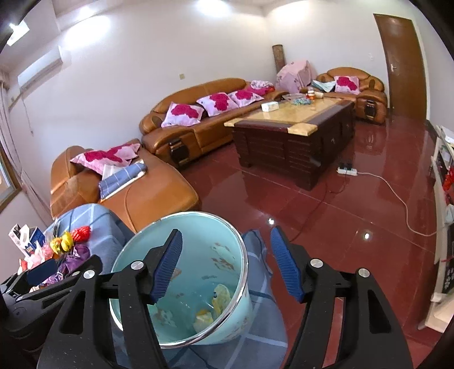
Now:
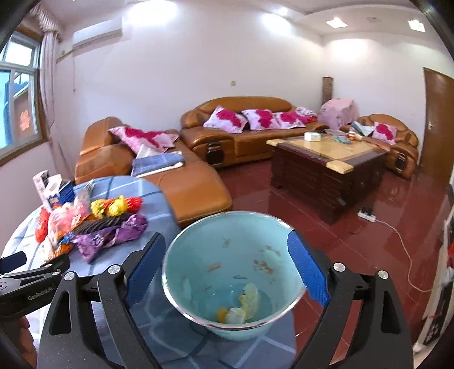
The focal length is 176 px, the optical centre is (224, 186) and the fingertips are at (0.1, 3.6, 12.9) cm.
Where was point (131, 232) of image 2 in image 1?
[76, 263]
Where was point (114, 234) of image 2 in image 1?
[67, 269]
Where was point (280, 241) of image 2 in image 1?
[223, 236]
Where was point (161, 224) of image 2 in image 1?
[102, 248]
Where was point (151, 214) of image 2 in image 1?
[96, 240]
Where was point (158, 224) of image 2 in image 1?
[100, 248]
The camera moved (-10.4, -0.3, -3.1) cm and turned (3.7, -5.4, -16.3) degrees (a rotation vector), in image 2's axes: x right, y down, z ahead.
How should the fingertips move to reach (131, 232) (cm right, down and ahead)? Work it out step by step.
In image 1: (76, 263)
Lens distortion: too large to triangulate
Depth by eye ≈ 23.4 cm
Right of the camera ≈ -14.2 cm
Down from the camera ≈ 6.9 cm
Offset = (right, down, depth) - fingertips = (-14.2, 6.9, 23.4) - (0.1, 3.6, 12.9) = (-14.3, 3.3, 10.5) cm
Would the fingertips close on that exact spot? no
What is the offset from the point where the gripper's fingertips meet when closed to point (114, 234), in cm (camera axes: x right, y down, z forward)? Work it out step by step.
In image 1: (67, 269)
Lens distortion: too large to triangulate
Depth by eye ≈ 24.1 cm
Right of the camera ≈ -18.1 cm
Down from the camera ≈ 8.0 cm
Offset = (right, down, depth) - fingertips = (-18.1, 8.0, 24.1) - (0.1, 3.6, 12.9) = (-18.2, 4.4, 11.2) cm
Would the fingertips close on that exact spot? no
